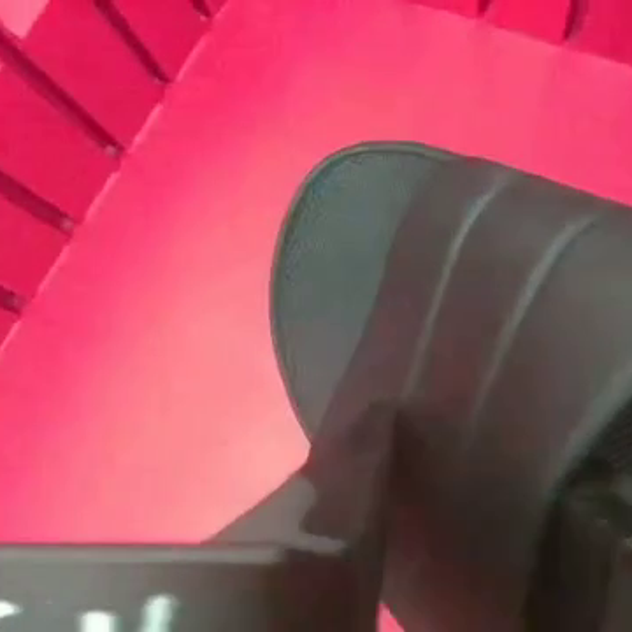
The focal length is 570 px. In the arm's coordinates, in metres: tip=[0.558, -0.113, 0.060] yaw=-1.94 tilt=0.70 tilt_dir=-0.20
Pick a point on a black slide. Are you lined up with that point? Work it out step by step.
Black slide: at (415, 299)
Going straight down, the gripper lands at: (448, 416)
Offset right in the image ≈ -0.005 m
Offset up in the image ≈ 0.018 m
Image right, in the arm's axes = (cos(yaw), sin(yaw)) = (cos(-1.94), sin(-1.94)) = (-0.361, -0.933)
Image up, in the arm's axes = (-sin(yaw), cos(yaw)) = (0.933, -0.361)
Move = offset right × image right + offset up × image up = -0.005 × (-0.361, -0.933) + 0.018 × (0.933, -0.361) = (0.019, -0.002) m
New position = tip + move = (0.558, -0.113) + (0.019, -0.002) = (0.577, -0.115) m
Distance to move = √(0.019² + (-0.002)²) = 0.019 m
Lined up (within 0.02 m)? 0.019 < 0.02, so yes
